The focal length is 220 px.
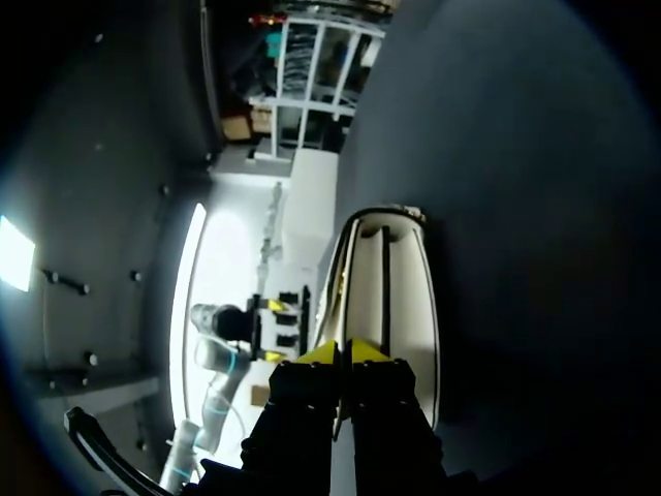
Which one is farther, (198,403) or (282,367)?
(198,403)

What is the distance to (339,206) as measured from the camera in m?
0.559

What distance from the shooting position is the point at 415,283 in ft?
0.413

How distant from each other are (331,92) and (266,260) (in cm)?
240.4

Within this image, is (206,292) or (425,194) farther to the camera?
(206,292)

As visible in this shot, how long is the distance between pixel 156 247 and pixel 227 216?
1380 mm

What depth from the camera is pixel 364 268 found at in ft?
0.441

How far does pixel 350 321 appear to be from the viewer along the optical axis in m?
0.118

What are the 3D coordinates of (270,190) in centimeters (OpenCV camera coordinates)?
(-117.1, -108.4, 336.3)

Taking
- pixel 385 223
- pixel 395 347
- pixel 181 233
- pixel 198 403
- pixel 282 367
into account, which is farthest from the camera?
pixel 181 233

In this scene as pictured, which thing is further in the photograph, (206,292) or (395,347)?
(206,292)

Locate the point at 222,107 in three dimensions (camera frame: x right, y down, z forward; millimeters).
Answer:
(-1903, -2384, 2530)

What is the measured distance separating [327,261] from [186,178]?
3972 millimetres

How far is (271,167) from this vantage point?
329.7cm

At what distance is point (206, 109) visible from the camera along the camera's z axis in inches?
90.99

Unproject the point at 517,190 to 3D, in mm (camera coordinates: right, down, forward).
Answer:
(83, -31, 74)

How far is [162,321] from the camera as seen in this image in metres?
2.367

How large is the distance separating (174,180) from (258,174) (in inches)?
64.25

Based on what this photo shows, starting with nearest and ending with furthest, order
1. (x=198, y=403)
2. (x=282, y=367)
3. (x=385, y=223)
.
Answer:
(x=282, y=367) < (x=385, y=223) < (x=198, y=403)

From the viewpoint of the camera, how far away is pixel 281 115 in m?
2.687

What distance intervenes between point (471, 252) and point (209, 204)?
387.7 cm

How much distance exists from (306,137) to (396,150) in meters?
3.644

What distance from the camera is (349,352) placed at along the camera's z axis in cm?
10.2
